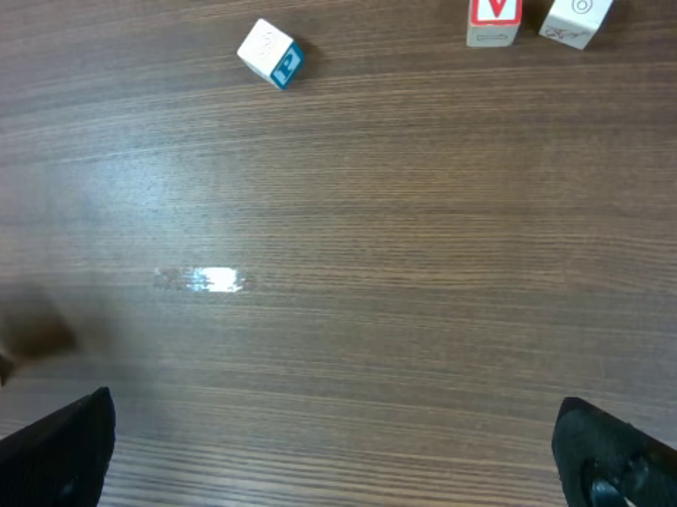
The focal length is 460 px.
Question: With the camera turned upside down around its lens axis, which side of the blue-marked cube at (x=271, y=54) would the cream cube at (x=499, y=26) be on, right or left?
Answer: Left.

Question: Would a person facing the camera see the blue-marked cube at (x=271, y=54) to the left of the cream cube at (x=499, y=26)?
Answer: No.

